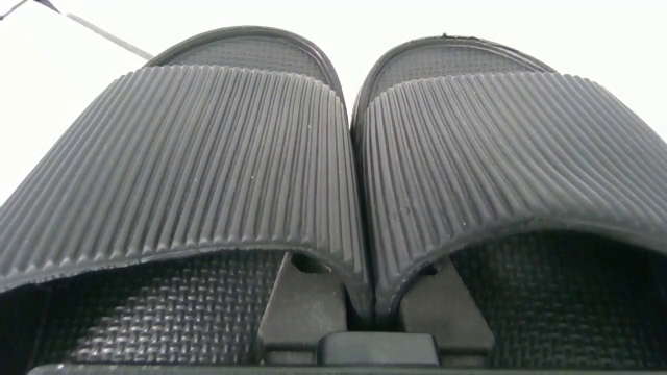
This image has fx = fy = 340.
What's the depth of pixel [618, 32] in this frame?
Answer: Roughly 0.319m
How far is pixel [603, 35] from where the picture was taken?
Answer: Roughly 0.319m
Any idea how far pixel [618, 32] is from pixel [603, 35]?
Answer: Roughly 0.014m
